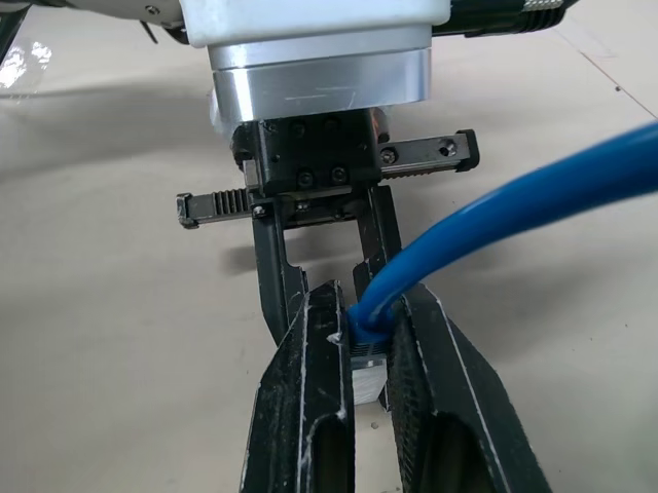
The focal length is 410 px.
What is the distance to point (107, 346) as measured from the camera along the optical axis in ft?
0.48

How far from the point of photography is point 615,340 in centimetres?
14.2

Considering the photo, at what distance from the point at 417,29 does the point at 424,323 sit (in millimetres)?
57

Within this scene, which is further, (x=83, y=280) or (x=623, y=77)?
(x=623, y=77)

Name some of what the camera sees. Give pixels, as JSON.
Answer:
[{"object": "blue cable", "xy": [513, 206]}]

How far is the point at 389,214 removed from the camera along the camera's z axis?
130 millimetres

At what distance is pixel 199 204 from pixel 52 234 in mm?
85

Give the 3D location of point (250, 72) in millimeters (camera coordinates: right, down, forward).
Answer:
(-15, -35, 81)

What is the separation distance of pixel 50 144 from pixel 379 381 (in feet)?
0.72

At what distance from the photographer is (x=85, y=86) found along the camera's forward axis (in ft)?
0.82

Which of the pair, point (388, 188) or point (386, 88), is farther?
point (388, 188)

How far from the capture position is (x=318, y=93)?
84 millimetres

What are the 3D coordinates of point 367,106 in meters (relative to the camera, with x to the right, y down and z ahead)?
(0.009, -0.030, 0.087)

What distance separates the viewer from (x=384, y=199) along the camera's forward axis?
0.13 m

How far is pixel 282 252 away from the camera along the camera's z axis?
0.13 m

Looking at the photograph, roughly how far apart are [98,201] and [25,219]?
33mm

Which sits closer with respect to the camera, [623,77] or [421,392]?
[421,392]

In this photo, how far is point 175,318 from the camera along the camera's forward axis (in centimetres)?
15.4
